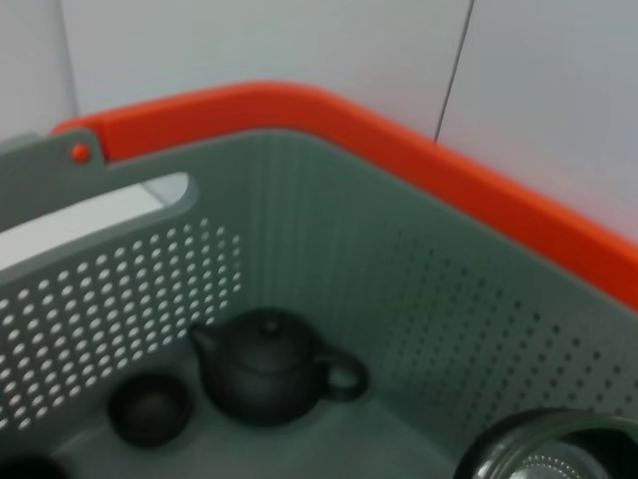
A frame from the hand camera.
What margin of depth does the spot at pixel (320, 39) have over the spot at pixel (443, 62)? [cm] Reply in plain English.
Looks like 5.1 centimeters.
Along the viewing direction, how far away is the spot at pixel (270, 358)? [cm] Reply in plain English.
Maybe 36.1 centimeters.
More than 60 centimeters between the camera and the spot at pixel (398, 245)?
no
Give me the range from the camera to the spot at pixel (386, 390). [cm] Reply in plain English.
I'd estimate 39.6 centimeters.
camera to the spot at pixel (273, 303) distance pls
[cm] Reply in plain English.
Close to 42.1 centimeters.
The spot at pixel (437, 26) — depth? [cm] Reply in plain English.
Estimated at 29.7 centimeters.
